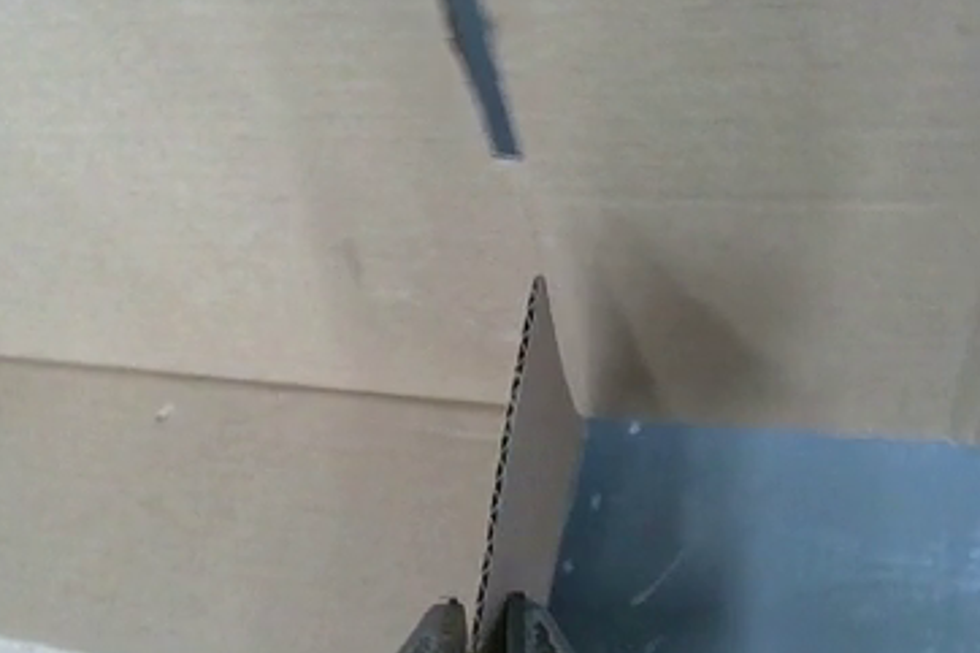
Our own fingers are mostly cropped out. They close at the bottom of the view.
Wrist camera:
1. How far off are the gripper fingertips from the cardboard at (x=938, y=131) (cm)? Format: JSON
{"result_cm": 9}
